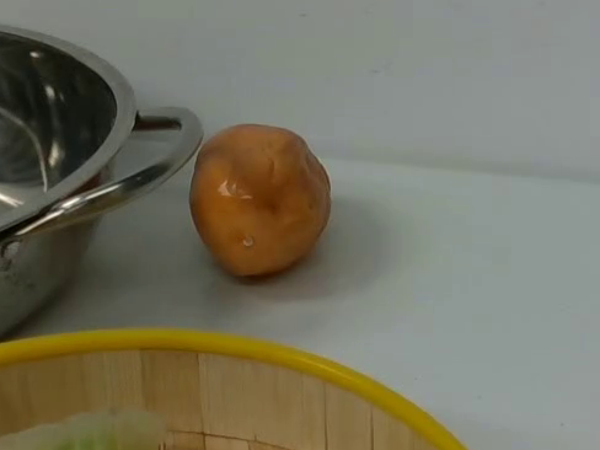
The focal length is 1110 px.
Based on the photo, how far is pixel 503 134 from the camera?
597mm

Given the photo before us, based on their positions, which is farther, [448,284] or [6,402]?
[448,284]

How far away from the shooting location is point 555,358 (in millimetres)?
446

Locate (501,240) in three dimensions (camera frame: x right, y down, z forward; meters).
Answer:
(0.097, 0.007, 0.533)

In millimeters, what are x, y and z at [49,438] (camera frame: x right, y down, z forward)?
(-77, 66, 354)

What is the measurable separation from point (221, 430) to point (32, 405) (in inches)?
2.41

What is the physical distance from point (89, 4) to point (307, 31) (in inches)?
4.79

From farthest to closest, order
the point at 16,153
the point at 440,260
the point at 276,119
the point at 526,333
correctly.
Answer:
the point at 276,119, the point at 16,153, the point at 440,260, the point at 526,333

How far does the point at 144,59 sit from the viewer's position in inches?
24.96

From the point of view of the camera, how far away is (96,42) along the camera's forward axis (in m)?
0.635

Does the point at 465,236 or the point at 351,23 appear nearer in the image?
the point at 465,236

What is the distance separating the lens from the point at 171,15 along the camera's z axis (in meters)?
0.615

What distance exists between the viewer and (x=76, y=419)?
0.364 m

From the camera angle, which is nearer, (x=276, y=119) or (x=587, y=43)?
(x=587, y=43)

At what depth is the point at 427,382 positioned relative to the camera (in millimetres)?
436

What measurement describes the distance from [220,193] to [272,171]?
0.93 inches

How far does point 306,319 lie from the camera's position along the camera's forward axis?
0.478m

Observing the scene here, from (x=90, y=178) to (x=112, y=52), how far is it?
22.1 centimetres

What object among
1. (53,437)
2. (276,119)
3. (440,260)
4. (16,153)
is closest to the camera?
(53,437)

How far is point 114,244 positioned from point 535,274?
0.198m

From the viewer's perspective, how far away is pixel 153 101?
25.46 inches

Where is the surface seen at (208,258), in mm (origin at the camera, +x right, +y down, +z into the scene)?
(-42, 16, 523)

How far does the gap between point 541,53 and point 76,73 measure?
0.754ft
